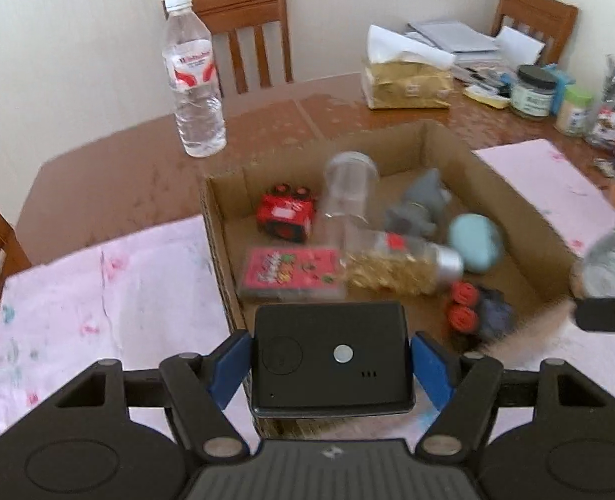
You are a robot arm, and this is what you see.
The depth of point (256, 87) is 114.8 centimeters.
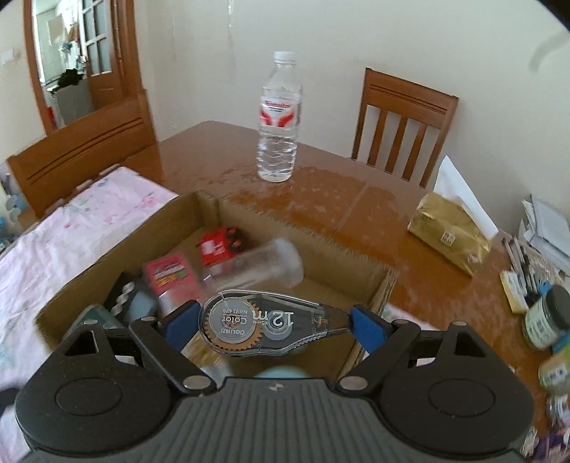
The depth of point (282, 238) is 27.8 centimeters.
